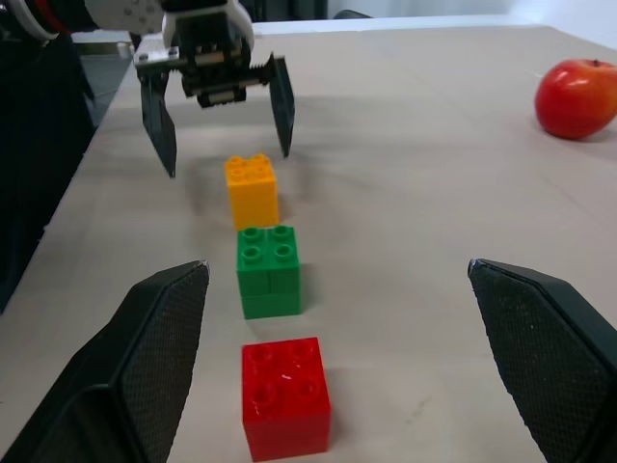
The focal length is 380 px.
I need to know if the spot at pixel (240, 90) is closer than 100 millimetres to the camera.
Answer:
Nope.
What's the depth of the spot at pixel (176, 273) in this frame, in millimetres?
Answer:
86 millimetres.
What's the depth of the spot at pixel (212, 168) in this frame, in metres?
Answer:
0.330 metres.
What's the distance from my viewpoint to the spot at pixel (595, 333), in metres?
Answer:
0.064 metres.
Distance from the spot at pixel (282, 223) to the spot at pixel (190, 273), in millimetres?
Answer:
190 millimetres.
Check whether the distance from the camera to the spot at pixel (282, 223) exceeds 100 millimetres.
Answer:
Yep.
